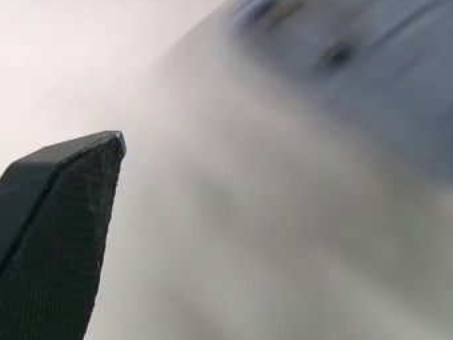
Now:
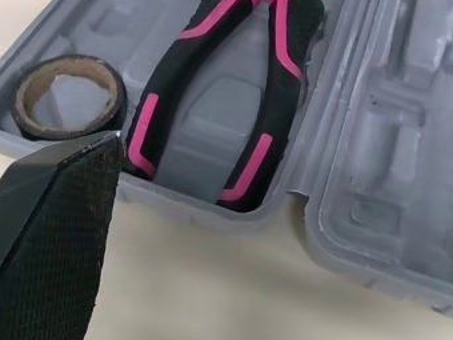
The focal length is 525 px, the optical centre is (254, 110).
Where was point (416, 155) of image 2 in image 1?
out of view
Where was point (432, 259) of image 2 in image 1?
out of view
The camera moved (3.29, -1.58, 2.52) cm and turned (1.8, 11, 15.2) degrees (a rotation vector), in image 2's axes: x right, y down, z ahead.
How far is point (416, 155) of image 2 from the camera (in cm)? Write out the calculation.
Same point in image 1: out of view, so can't triangulate
Depth ≈ 20.2 cm
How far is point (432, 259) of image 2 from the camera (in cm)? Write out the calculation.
Same point in image 1: out of view, so can't triangulate
Depth ≈ 17.8 cm
